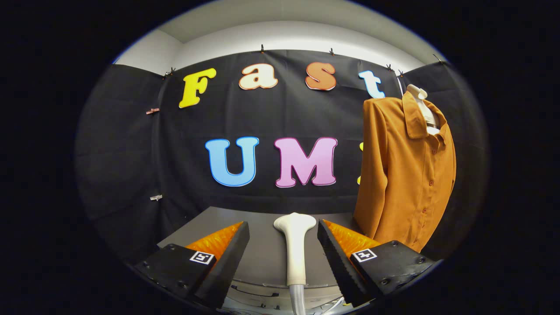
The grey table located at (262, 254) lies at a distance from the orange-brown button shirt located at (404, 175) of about 0.400 m.
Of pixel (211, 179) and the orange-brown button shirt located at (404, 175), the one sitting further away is pixel (211, 179).
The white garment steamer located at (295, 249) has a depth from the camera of 0.241 m.
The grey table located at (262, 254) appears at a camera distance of 0.268 m.
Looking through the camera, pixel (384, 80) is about 0.731 m away.
